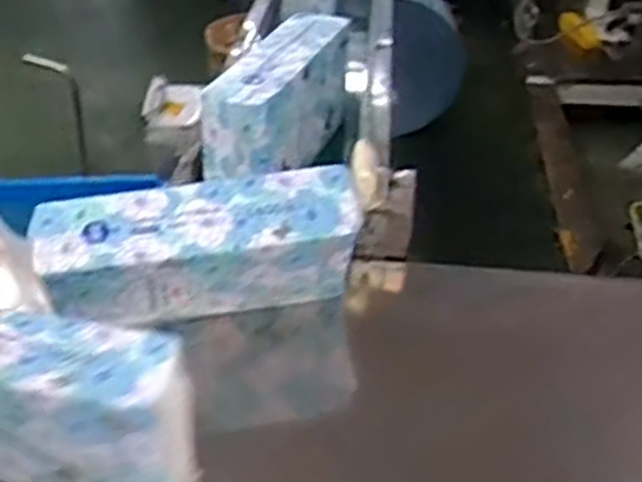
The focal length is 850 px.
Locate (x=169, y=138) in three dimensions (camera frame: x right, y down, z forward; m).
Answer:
(-0.256, -0.171, 1.394)

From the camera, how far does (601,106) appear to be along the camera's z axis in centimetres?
279.6

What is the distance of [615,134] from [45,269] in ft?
7.688

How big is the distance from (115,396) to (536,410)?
640 millimetres

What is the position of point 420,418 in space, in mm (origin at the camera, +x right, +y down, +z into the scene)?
(132, 245, 1197)

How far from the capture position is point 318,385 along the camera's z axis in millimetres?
1083

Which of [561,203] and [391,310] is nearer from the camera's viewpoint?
[391,310]

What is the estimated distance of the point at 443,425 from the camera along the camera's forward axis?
119.5cm

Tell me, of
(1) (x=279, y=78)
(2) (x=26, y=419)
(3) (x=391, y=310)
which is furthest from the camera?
(3) (x=391, y=310)

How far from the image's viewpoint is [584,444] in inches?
44.83

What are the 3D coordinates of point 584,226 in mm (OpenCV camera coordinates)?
(710, -40, 2458)

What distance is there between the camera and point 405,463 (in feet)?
3.918

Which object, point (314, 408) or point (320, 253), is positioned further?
point (314, 408)

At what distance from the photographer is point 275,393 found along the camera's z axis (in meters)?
1.051

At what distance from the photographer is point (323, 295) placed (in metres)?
1.031

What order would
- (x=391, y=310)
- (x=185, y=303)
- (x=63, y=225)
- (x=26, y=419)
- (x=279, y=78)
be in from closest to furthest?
(x=26, y=419)
(x=63, y=225)
(x=185, y=303)
(x=279, y=78)
(x=391, y=310)

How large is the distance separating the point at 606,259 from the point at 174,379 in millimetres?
1944

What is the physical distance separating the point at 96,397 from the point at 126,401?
27 millimetres

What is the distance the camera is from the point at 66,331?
2.507 ft

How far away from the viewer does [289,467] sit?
106.2 cm

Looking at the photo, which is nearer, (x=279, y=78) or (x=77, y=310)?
(x=77, y=310)

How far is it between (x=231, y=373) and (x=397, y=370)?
284 millimetres

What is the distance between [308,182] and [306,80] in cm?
22.7
